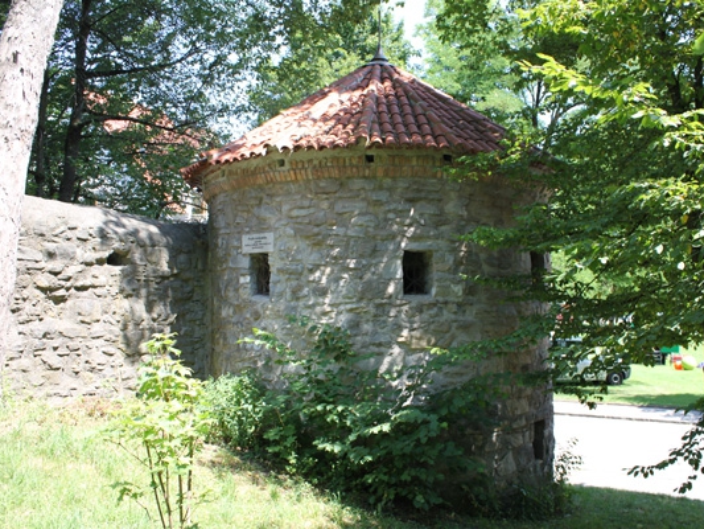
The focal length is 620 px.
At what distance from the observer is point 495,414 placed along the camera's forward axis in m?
6.95

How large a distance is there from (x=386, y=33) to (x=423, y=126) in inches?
633

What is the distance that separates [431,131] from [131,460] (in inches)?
172

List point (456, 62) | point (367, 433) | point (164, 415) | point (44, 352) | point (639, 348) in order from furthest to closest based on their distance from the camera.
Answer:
point (456, 62) > point (44, 352) > point (367, 433) > point (639, 348) > point (164, 415)

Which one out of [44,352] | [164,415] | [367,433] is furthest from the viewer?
[44,352]

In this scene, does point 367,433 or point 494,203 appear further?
point 494,203

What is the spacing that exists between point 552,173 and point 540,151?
0.32m

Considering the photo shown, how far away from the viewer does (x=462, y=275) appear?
21.5 ft

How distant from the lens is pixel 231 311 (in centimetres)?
765

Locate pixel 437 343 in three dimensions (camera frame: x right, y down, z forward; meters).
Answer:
(0.92, 0.85, 6.68)

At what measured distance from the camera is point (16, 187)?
622 cm

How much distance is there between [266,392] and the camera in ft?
22.7

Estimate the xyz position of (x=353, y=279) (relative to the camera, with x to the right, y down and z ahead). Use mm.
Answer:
(14, 165, 6719)

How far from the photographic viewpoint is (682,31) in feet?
17.9

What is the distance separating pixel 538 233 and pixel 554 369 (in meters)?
1.23

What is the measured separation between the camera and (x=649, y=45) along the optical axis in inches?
208

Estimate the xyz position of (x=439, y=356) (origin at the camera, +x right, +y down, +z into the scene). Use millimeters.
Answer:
(863, 909, 6141)

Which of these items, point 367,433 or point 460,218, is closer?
point 367,433

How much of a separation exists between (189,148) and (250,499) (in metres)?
9.76

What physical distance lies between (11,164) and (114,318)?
6.68ft

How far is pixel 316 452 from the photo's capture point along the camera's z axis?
6356 mm

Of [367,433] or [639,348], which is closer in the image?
[639,348]

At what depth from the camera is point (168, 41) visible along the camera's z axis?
13.4 meters
